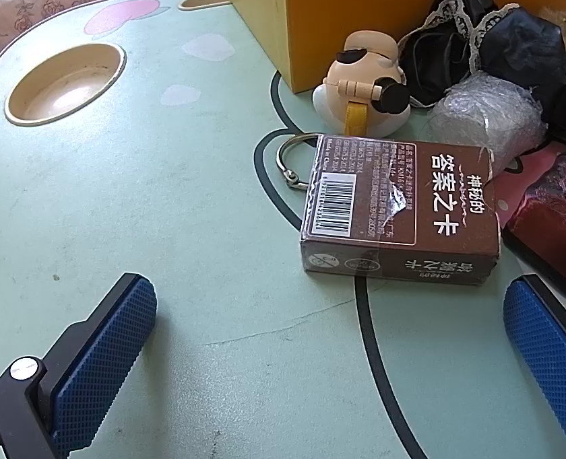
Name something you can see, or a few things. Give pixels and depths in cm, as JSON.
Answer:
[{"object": "pale green table", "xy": [129, 249], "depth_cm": 13.2}, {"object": "brown card box", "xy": [398, 212], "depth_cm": 10.7}]

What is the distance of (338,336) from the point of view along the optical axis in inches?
4.32

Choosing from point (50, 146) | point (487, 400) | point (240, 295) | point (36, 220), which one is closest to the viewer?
point (487, 400)

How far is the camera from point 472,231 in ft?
0.333

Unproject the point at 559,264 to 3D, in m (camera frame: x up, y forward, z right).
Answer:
(-0.014, 0.104, 0.082)

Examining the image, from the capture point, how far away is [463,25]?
0.139 m

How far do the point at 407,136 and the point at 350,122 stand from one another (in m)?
0.031

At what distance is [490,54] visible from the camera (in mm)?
132

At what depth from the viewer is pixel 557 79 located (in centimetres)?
12.0

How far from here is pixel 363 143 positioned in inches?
4.69

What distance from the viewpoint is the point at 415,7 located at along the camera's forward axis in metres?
0.153

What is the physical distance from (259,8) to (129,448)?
7.30 inches

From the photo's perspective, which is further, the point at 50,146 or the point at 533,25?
the point at 50,146

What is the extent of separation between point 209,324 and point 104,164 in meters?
0.084

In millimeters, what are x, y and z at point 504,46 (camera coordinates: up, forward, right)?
(67, 127, 83)

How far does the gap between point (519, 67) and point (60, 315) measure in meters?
0.182

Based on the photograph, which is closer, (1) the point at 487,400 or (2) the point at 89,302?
(1) the point at 487,400

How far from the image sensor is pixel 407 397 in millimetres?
98
